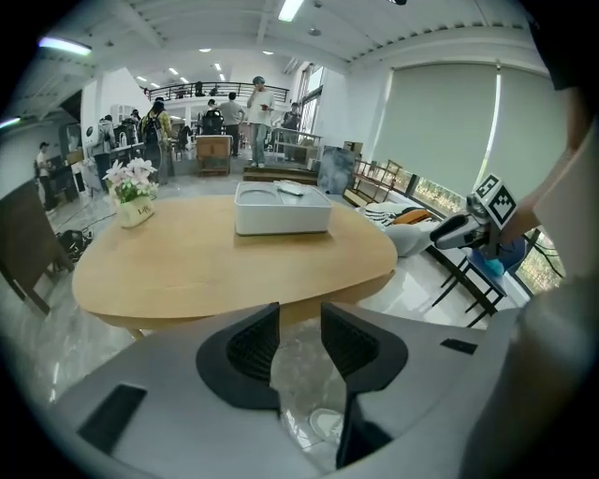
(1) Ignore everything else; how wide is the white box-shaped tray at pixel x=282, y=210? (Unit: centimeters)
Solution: The real-world width of the white box-shaped tray at pixel x=282, y=210 is close to 24.2cm.
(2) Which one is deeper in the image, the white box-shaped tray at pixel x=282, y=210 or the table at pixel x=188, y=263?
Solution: For the table at pixel x=188, y=263 versus the white box-shaped tray at pixel x=282, y=210, the deeper object is the white box-shaped tray.
